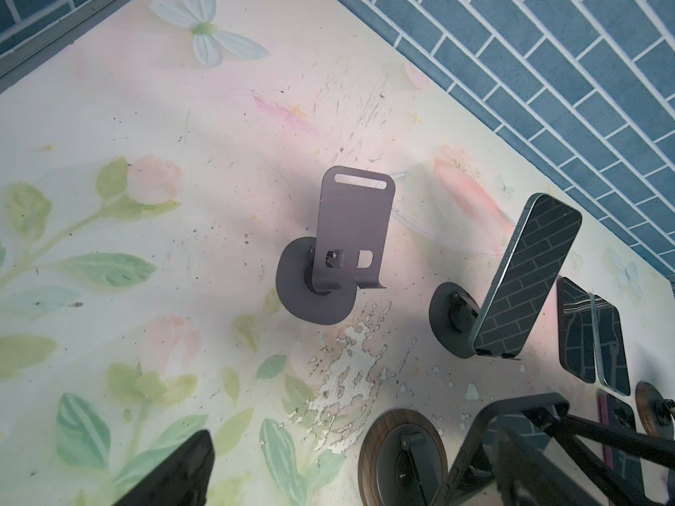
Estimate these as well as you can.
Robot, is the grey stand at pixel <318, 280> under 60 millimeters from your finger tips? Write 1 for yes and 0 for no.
0
